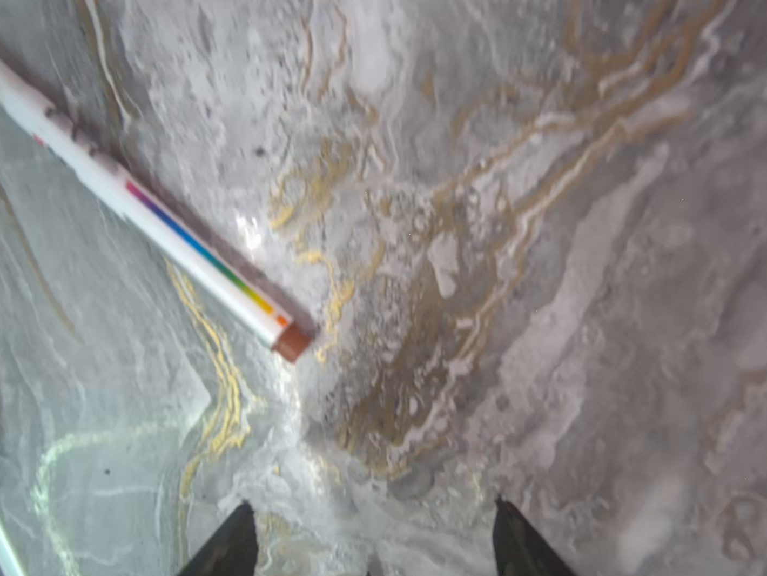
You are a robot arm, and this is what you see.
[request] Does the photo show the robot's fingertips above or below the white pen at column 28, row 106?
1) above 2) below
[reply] 2
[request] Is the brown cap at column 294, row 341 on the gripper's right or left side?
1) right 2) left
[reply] 2
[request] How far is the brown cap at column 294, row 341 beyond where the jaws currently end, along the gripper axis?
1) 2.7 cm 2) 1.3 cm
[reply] 1
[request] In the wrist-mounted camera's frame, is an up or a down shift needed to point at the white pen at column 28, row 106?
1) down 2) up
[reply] 2
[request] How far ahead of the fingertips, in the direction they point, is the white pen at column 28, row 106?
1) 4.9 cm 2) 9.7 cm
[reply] 1
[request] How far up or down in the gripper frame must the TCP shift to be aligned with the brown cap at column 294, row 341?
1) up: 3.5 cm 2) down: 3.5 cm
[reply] 1
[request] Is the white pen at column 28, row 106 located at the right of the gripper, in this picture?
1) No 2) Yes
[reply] 1
